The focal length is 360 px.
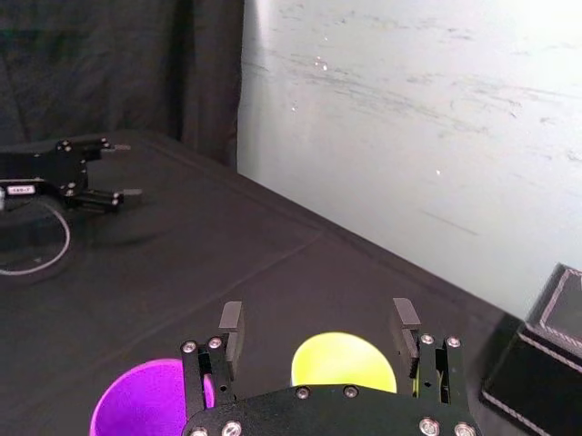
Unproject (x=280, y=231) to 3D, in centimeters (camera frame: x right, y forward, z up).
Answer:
(-2.0, 52.5, -1.1)

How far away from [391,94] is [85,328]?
64.9 centimetres

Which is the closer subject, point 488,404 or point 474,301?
point 488,404

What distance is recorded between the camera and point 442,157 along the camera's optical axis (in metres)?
0.678

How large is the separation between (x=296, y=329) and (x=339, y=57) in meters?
0.623

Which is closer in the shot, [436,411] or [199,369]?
[436,411]

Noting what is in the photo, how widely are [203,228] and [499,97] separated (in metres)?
0.518

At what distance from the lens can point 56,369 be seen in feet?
0.981

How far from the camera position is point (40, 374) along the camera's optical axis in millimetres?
292

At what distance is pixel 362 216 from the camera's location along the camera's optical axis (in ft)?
2.798

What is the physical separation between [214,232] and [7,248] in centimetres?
24.5

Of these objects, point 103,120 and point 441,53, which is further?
point 103,120

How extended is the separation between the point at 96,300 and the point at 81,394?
11.2 cm

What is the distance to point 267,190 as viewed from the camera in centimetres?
64.0

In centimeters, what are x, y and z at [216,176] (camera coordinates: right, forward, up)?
(-14.5, 66.8, 8.8)

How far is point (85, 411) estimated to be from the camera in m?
0.271

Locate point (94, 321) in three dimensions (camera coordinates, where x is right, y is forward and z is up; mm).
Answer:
(-196, 347, -95)

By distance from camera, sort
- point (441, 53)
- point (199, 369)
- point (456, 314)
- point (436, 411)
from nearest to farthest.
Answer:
point (436, 411), point (199, 369), point (456, 314), point (441, 53)

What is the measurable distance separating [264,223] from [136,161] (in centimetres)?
32.6

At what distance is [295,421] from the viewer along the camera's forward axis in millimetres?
114

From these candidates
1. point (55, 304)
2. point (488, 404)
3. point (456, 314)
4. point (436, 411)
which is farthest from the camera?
point (456, 314)

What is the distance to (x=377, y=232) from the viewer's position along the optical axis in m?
0.833

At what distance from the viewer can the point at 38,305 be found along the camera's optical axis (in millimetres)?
355
